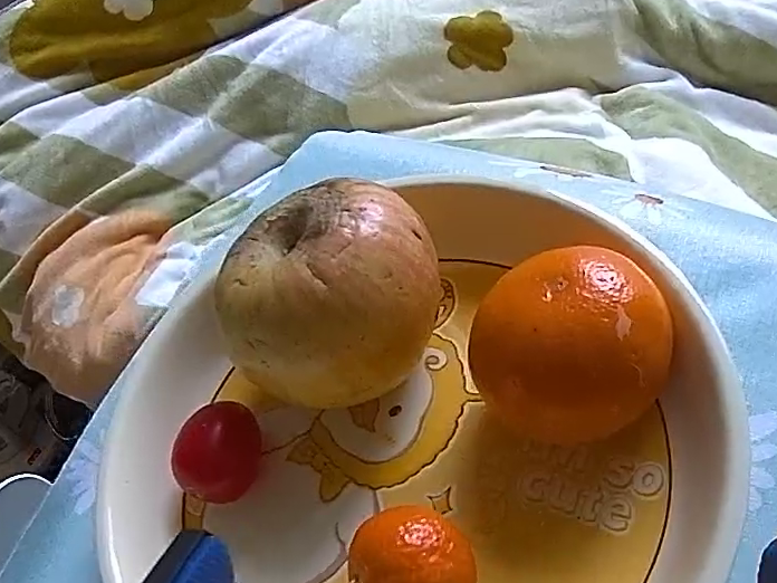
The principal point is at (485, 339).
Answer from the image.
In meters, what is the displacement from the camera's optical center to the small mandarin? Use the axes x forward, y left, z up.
(0.162, 0.019, -0.054)
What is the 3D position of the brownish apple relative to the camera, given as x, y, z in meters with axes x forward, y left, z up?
(0.179, 0.043, 0.016)
